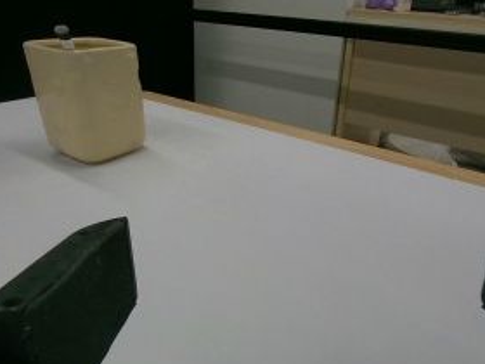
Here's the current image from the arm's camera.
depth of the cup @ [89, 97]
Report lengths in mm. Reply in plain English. The camera is separated from the cup @ [89, 97] by 348 mm.
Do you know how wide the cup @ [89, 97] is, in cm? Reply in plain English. The physical width of the cup @ [89, 97] comes out to 10.1 cm.
